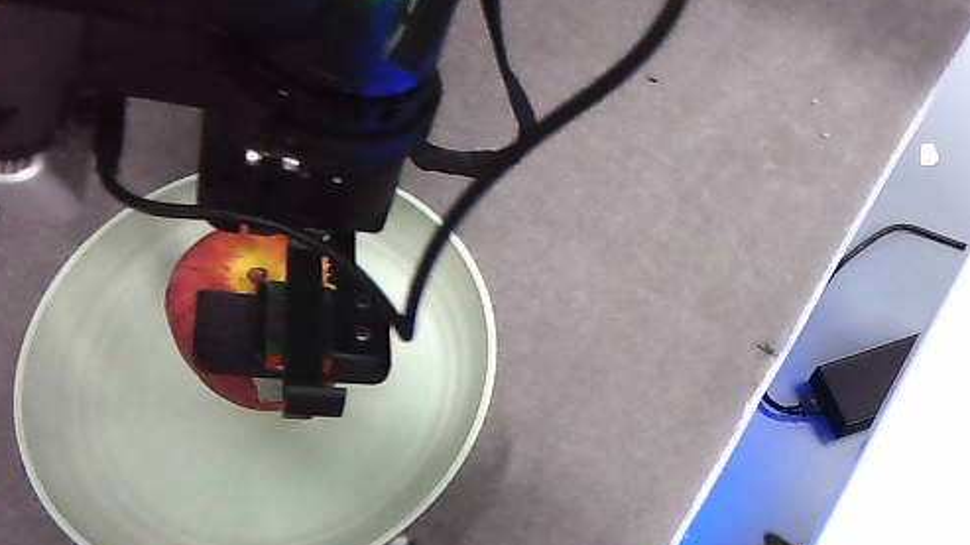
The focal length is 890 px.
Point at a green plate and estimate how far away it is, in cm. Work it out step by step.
Position in the image: (140, 484)
Edge pixels: (13, 390), (478, 431)
Apparent span = √((478 - 13)² + (431 - 390)²) = 467 px
True span ≈ 19.3 cm
Distance from the camera = focal length · true span / apparent span = 890 · 19.3 / 467 = 36.8 cm
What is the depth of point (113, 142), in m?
0.27
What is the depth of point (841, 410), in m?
1.16
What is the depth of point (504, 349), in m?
0.41
